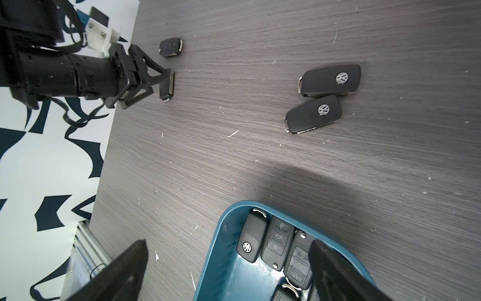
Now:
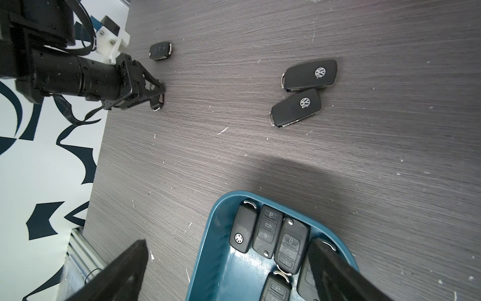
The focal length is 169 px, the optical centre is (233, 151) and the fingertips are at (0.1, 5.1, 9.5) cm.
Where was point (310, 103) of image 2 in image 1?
[329, 110]
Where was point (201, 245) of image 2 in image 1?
[208, 252]
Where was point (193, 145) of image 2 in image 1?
[202, 147]
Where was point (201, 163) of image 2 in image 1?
[209, 166]
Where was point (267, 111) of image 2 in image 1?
[281, 116]
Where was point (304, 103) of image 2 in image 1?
[322, 110]
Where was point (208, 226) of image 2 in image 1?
[217, 234]
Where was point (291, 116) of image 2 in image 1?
[308, 123]
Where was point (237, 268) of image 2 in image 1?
[243, 276]
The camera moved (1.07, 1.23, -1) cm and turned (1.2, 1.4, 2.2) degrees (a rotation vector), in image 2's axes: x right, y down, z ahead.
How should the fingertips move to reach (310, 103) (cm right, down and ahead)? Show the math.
Match in image 1: (329, 110)
Lens distortion: small
With the camera's turn undone = (329, 110) rotated by (-1.2, -1.4, -2.2) degrees = (322, 111)
Shift in x = 322 − 310 = 12 px
Pixels from centre = 322 − 233 = 89 px
Depth = (focal length × move right − pixels from centre × move ahead) ÷ shift = (169 × 1.07 − 89 × (-1)) ÷ 12 = (180.83 − (-89)) ÷ 12 = 269.83 ÷ 12 = 22.5 cm
Right of the camera ≈ 10.3 cm
Down from the camera ≈ -6.0 cm
Offset = (right, down, depth) − fingertips = (10.3, -6.0, 22.5) − (0.1, 5.1, 9.5) = (10.2, -11.1, 13.0) cm
Would closing now pinch that exact spot? no
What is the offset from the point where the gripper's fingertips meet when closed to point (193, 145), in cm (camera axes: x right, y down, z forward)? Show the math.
Match in image 1: (202, 147)
Lens distortion: small
With the camera's turn undone = (202, 147) rotated by (-1.2, -1.4, -2.2) degrees = (198, 152)
Shift in y = 152 − 145 = 7 px, too small to triangulate
Depth by eye ≈ 34.0 cm
Right of the camera ≈ -8.1 cm
Down from the camera ≈ -1.0 cm
Offset = (right, down, depth) − fingertips = (-8.1, -1.0, 34.0) − (0.1, 5.1, 9.5) = (-8.2, -6.1, 24.5) cm
Would closing now pinch that exact spot? no
